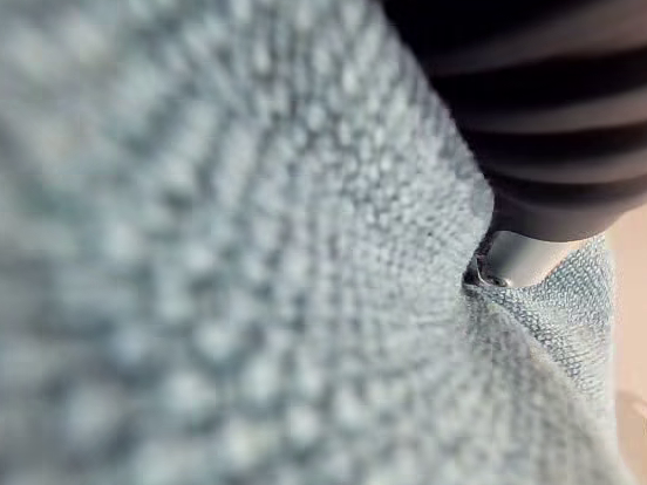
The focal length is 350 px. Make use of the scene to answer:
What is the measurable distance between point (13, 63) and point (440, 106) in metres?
0.059

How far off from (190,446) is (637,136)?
0.083 metres

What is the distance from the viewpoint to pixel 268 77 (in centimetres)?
5.7

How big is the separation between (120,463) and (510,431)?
63mm

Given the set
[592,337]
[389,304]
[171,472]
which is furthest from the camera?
[592,337]

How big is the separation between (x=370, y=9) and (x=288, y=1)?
14mm

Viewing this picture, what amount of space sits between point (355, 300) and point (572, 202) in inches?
2.07

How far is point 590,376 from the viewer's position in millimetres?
89

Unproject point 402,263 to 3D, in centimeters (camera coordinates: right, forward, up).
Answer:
(1.7, 7.3, -0.4)

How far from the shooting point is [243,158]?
0.187ft

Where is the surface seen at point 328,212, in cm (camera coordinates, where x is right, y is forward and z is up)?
(0.1, 6.4, 0.5)

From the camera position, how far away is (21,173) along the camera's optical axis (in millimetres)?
46

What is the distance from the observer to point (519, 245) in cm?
9.1

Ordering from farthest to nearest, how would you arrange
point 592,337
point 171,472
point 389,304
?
point 592,337 → point 389,304 → point 171,472

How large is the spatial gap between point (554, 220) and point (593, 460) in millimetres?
50

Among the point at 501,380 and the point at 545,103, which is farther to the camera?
the point at 501,380

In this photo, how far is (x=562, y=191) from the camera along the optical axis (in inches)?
2.70

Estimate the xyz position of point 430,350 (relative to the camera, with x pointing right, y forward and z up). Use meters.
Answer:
(0.021, 0.068, -0.021)

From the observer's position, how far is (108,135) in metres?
0.049

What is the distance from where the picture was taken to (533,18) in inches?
2.12

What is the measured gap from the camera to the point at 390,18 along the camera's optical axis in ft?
0.211

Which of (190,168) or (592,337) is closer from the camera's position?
(190,168)

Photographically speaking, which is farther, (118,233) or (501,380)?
(501,380)
